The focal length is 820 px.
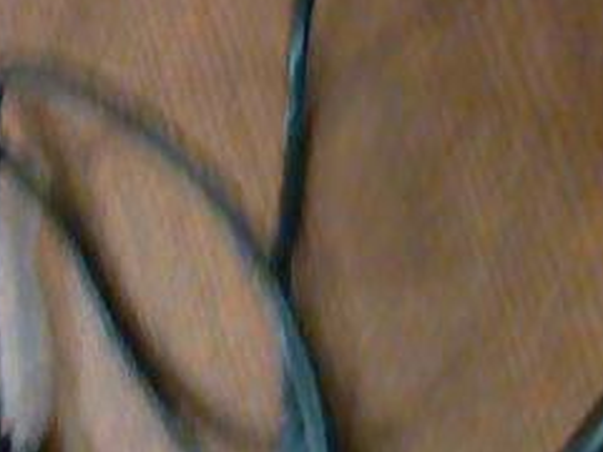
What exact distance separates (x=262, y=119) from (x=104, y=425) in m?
0.06

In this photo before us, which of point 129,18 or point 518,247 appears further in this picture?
point 129,18

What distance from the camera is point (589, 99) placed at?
12.7 cm

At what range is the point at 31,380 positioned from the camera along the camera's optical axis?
0.16 meters

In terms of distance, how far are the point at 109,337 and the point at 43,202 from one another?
2.9 centimetres

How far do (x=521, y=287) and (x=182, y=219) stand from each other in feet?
0.20

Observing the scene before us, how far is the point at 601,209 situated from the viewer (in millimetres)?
125

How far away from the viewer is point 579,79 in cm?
12.8

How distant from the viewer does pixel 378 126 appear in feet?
0.46

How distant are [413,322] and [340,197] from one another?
2.5 cm

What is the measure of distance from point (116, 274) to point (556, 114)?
0.270ft

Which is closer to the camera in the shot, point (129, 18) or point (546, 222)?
point (546, 222)

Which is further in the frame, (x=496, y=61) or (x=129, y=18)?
(x=129, y=18)

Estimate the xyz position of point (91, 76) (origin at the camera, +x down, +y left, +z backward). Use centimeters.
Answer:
(-2.7, 3.8, -15.9)

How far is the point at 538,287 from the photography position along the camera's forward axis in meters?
0.13

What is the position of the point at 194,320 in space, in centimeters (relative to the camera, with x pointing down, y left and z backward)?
(1.7, 1.8, -14.7)

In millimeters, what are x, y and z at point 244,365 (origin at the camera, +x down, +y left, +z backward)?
(24, 10, -143)

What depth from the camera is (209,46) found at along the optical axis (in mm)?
151

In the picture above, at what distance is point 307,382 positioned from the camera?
5.42 inches

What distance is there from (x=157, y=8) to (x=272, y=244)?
0.160 feet

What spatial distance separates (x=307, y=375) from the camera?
0.14 meters
